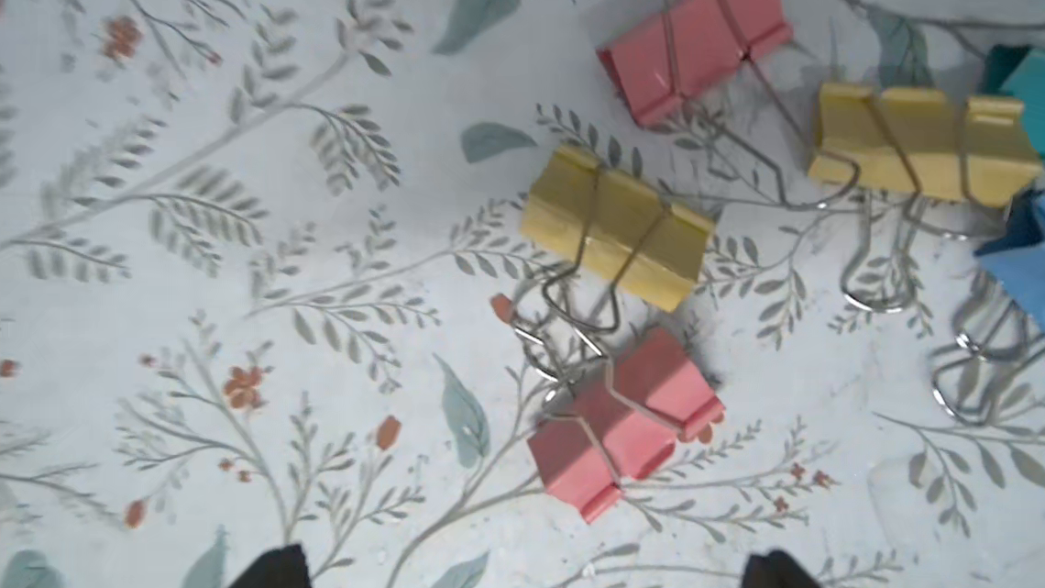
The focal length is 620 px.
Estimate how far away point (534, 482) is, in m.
0.185
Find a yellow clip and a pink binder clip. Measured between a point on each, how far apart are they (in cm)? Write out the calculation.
Yellow clip: pixel (665, 267), depth ≈ 16.8 cm
Pink binder clip: pixel (646, 404), depth ≈ 16.9 cm
Offset in the image plane ≈ 3.5 cm
Depth offset = 16.9 − 16.8 = 0.1 cm
Straight-line distance = √(offset in the image plane² + depth offset²) = √(3.5² + 0.1²) = 3.5 cm
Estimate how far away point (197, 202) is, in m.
0.196
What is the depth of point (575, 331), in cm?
18.6
